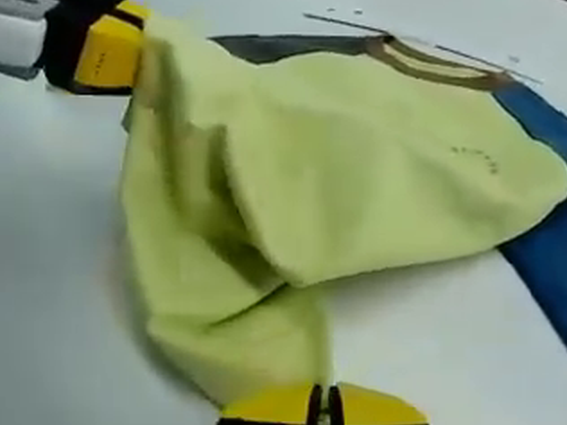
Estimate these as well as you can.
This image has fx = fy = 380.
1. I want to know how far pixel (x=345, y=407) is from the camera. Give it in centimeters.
Approximately 9.1 cm
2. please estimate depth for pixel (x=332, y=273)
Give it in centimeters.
Approximately 13.9 cm
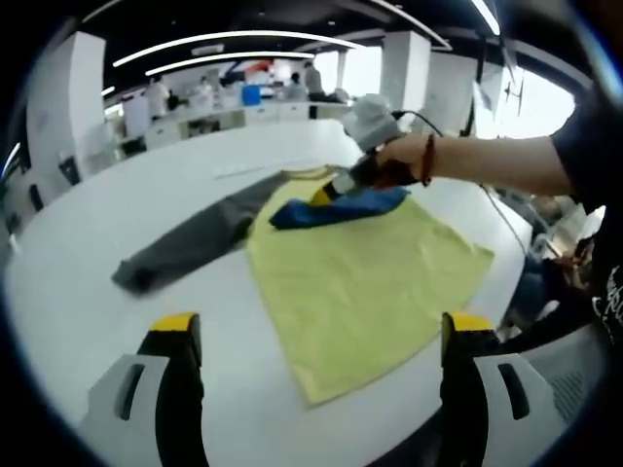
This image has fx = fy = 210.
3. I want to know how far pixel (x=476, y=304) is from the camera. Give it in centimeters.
Approximately 21.0 cm
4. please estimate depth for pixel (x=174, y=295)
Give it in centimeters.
Approximately 20.1 cm
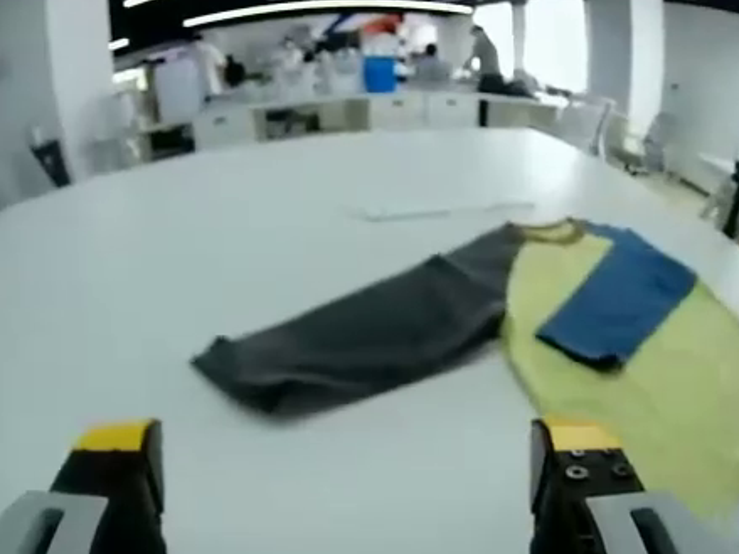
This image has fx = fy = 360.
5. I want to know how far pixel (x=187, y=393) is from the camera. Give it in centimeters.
Approximately 24.5 cm
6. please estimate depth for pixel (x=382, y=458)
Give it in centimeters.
Approximately 20.6 cm
